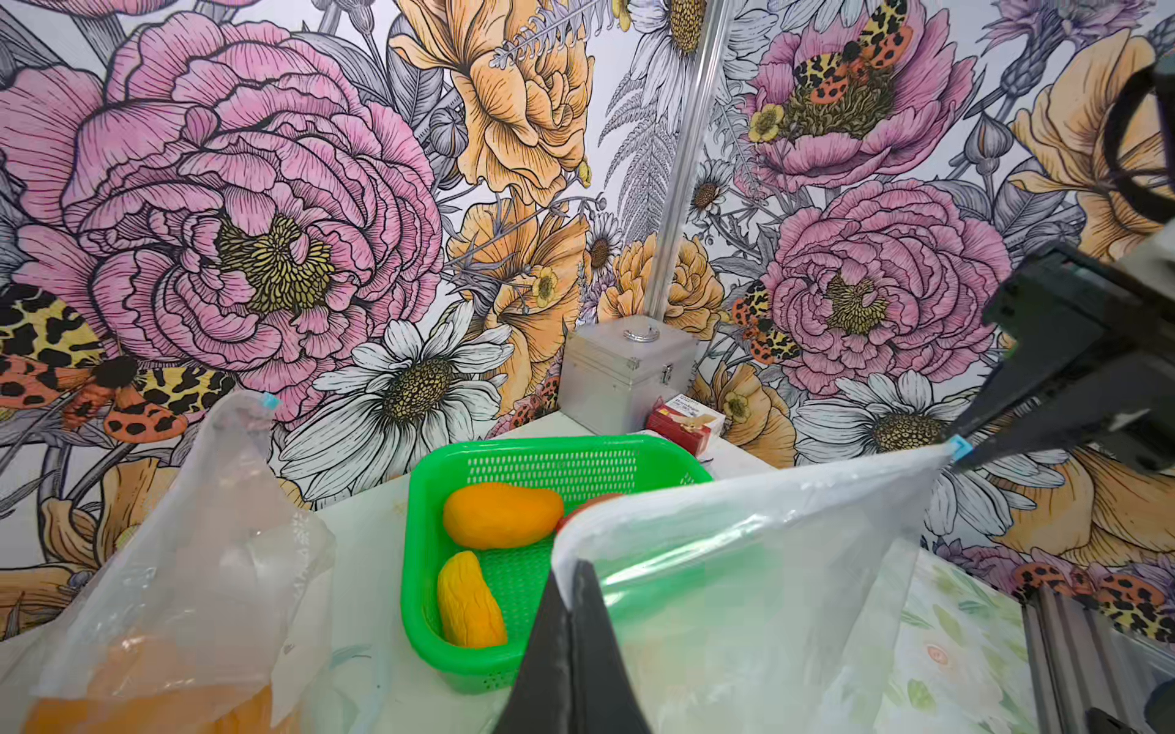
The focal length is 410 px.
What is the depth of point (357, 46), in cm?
39.7
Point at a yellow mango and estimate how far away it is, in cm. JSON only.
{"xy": [496, 515], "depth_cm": 48.3}
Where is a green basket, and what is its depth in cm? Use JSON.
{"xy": [585, 467], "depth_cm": 58.1}
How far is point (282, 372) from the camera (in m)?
0.444
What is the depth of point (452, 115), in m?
0.489
